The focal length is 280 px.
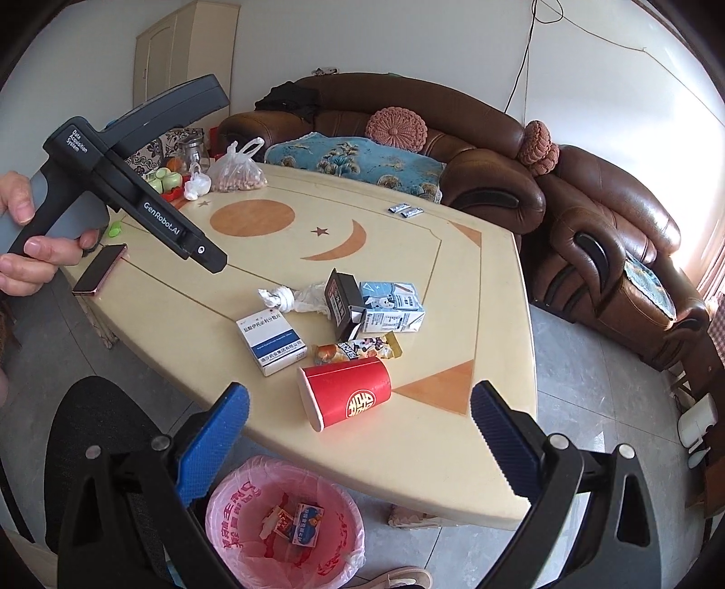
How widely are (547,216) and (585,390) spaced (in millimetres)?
847

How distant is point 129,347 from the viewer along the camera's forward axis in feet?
1.04

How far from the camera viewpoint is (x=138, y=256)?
444 millimetres

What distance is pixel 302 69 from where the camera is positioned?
1644mm

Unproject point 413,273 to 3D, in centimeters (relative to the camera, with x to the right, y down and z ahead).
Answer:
(10.2, -6.1, 51.0)

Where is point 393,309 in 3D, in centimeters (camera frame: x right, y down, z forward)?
(4.6, 0.4, 36.8)

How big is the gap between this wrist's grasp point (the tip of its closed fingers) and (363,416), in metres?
0.19

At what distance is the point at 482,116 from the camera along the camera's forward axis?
1297 millimetres

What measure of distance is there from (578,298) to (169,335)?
5.318ft

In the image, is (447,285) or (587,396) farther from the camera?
(587,396)

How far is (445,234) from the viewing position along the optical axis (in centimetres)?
65.3

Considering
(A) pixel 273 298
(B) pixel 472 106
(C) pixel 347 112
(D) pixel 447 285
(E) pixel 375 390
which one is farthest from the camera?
(C) pixel 347 112

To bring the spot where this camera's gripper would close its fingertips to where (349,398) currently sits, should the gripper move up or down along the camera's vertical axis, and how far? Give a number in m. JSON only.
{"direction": "down", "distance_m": 0.052}

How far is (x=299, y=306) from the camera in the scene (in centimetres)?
38.5

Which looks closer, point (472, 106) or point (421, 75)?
point (472, 106)

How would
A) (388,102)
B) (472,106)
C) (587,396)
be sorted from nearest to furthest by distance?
1. (587,396)
2. (472,106)
3. (388,102)

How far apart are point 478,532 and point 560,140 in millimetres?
2224

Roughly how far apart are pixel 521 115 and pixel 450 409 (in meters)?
2.04

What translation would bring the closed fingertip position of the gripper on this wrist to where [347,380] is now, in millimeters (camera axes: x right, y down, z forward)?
(-12, 36, 134)

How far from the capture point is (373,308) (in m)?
0.36

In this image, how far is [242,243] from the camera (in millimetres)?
510

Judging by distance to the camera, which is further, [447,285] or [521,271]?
[521,271]

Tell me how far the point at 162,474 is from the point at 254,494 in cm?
52.3

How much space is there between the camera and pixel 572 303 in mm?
1150

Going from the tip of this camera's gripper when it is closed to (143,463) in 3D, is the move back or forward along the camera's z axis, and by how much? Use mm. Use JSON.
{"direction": "back", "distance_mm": 79}

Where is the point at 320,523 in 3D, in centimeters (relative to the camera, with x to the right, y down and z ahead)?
(-9.1, 51.1, 50.2)

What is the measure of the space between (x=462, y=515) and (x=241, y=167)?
0.90 meters
